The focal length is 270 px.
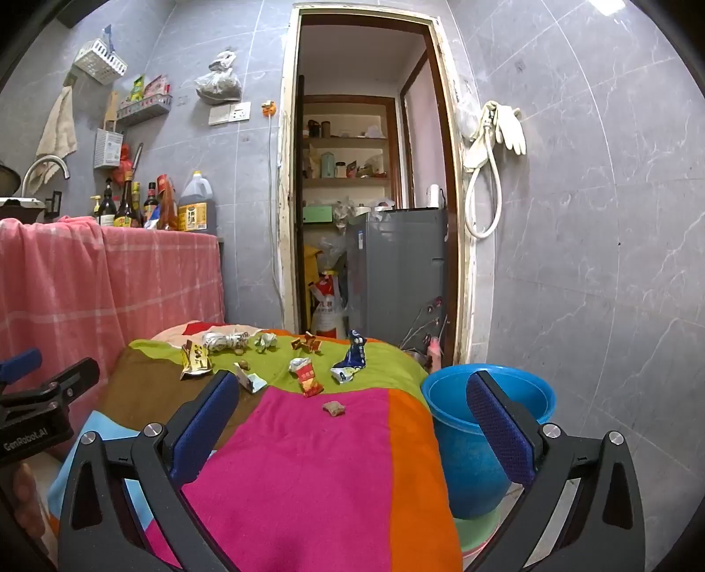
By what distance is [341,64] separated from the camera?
1.651 m

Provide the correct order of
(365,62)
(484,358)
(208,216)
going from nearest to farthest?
(208,216) → (484,358) → (365,62)

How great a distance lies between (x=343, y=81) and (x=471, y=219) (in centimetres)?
193.1

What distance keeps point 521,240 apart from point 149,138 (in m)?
1.537

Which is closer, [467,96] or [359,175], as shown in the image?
[467,96]

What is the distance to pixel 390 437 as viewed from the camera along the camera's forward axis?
0.263 m

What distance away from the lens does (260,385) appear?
1.159ft

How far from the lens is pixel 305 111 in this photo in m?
2.015

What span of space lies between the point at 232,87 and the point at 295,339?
3.105 ft

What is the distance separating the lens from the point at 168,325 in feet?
1.586

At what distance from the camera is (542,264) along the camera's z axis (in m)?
0.723

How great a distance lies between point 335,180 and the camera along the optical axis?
83.72 inches

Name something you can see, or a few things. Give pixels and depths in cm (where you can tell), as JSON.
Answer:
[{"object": "blue bucket", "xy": [468, 462], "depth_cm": 35.0}, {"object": "small brown scrap", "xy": [333, 408], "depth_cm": 30.3}, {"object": "hanging hose", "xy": [484, 175]}, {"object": "blue wrapper", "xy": [352, 359], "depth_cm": 47.6}, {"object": "yellow wrapper", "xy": [196, 360], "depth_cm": 35.8}, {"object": "red wrapper", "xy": [308, 377], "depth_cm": 35.9}]

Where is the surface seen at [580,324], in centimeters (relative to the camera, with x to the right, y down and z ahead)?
(65.9, 8.9, 56.0)

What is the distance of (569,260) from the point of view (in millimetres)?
600

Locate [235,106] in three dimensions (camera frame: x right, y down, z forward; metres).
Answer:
(-0.442, -0.724, 0.793)

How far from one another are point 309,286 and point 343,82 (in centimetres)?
186.3

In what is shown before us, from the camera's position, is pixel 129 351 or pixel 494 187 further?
pixel 494 187
